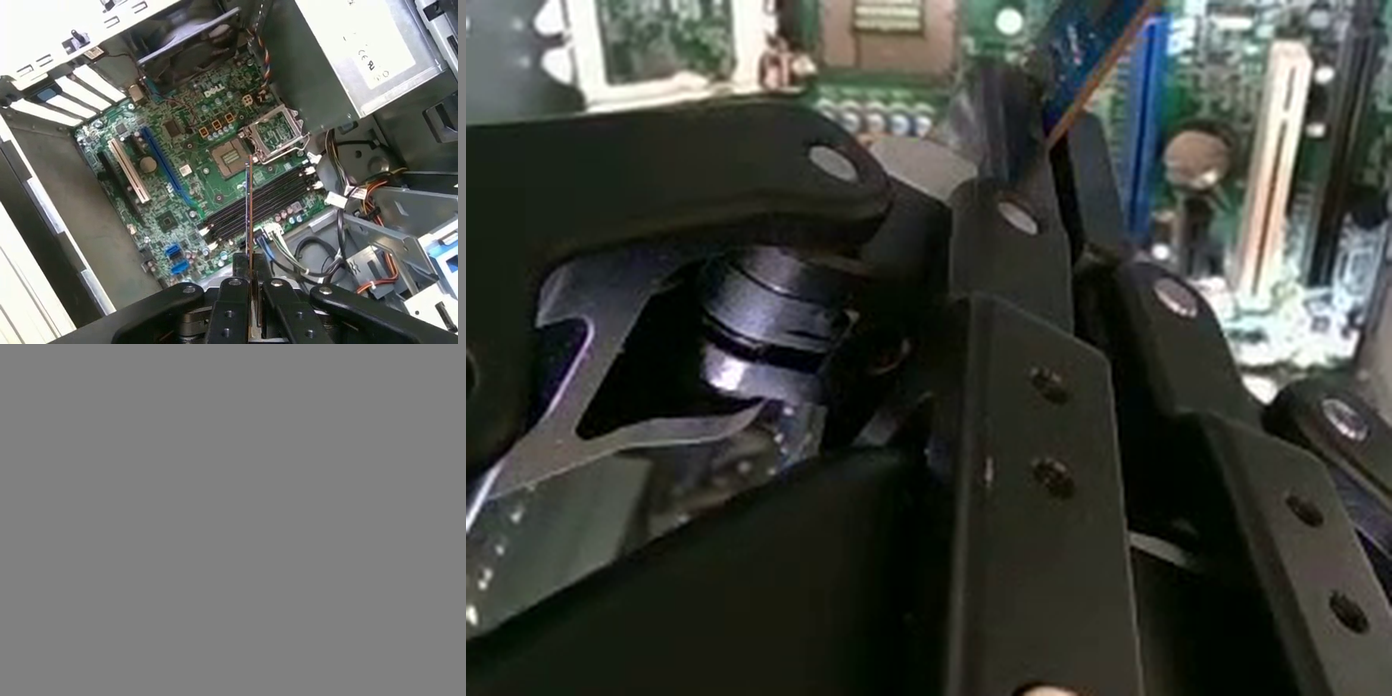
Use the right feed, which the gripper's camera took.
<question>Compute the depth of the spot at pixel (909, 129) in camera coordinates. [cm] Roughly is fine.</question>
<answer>37 centimeters</answer>
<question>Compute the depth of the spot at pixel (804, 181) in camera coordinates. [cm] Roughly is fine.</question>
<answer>11 centimeters</answer>
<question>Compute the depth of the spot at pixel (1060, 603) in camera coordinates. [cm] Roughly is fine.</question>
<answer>7 centimeters</answer>
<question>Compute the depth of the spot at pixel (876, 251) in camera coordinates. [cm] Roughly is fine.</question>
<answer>12 centimeters</answer>
